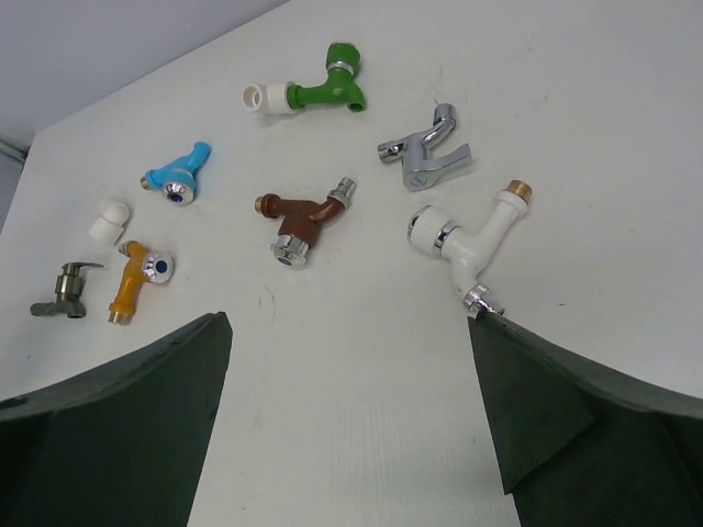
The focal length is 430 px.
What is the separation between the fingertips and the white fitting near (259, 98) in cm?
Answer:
43 cm.
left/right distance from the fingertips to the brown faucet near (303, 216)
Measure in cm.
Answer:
Left 5 cm.
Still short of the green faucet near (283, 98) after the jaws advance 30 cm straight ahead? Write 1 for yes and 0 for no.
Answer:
1
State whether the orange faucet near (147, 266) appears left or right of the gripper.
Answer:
Left.
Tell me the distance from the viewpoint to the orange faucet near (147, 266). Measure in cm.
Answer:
50 cm.
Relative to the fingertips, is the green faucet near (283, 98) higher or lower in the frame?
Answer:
Higher.
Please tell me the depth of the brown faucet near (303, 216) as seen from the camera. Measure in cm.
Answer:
42 cm.
